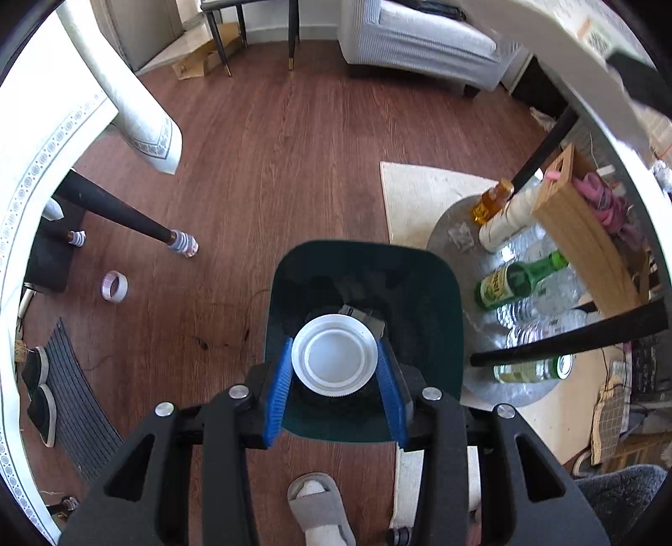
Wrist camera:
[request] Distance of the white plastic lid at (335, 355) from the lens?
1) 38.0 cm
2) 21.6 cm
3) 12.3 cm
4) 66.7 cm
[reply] 3
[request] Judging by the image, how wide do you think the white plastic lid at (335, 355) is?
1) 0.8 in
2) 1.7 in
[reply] 2
